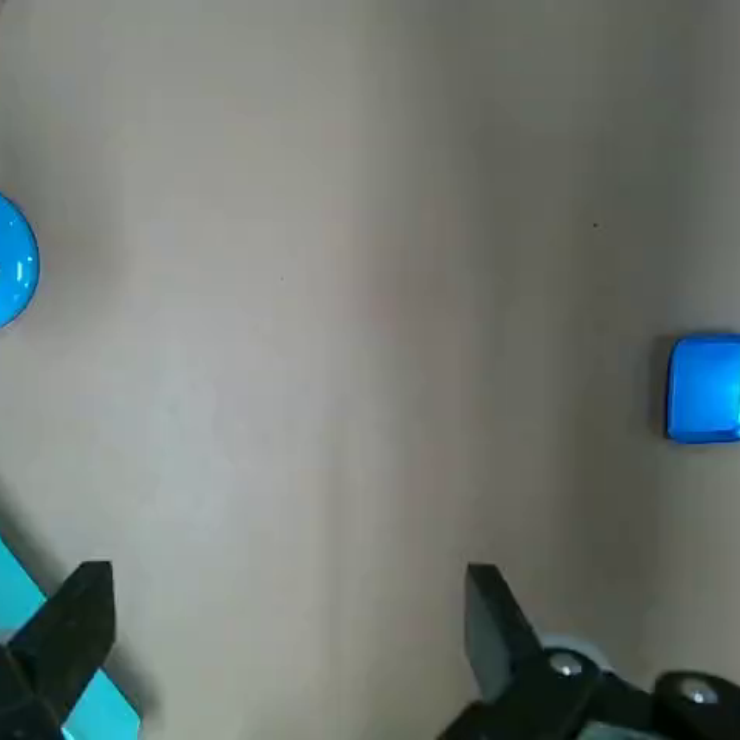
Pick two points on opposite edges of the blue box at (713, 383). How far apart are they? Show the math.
True size: about 10.2 cm
Endpoints: (713, 335), (713, 441)
Apparent size = 441 - 335 = 106 px
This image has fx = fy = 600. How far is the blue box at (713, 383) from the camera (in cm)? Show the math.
Depth = focal length * true size / apparent size = 600 * 10.2 / 106 = 57.7 cm
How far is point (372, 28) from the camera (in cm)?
53.1
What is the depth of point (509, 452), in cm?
60.2
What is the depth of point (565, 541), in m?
0.619
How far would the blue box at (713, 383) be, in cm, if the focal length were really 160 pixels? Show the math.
Depth = focal length * true size / apparent size = 160 * 10.2 / 106 = 15.4 cm
